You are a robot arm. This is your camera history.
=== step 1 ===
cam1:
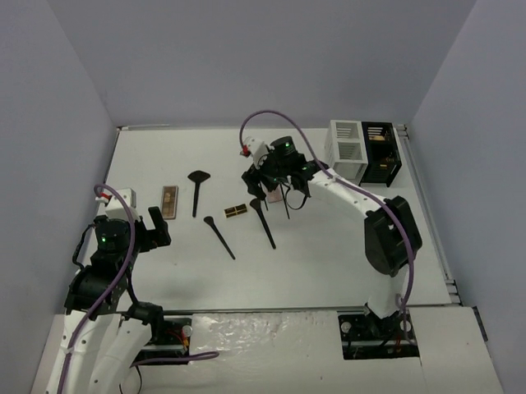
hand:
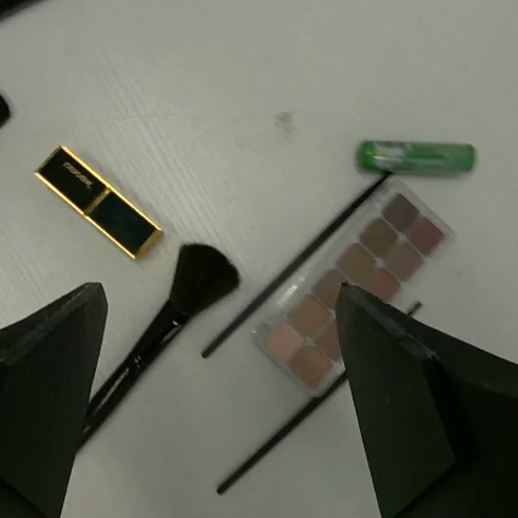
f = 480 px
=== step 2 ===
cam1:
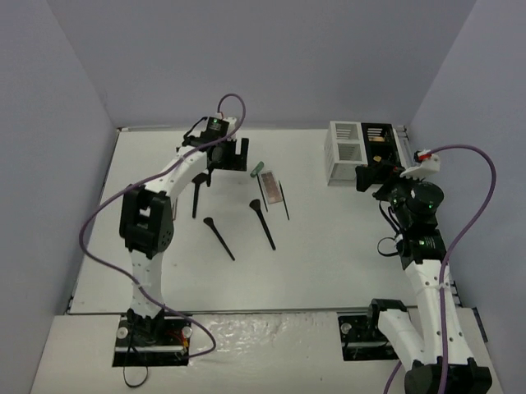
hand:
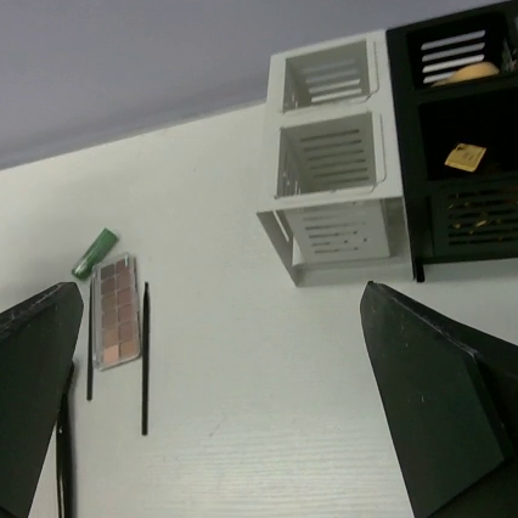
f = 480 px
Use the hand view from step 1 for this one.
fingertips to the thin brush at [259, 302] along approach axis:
0.071 m
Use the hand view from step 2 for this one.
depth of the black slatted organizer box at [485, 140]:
0.375 m
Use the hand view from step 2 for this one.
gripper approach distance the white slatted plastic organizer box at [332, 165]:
0.244 m
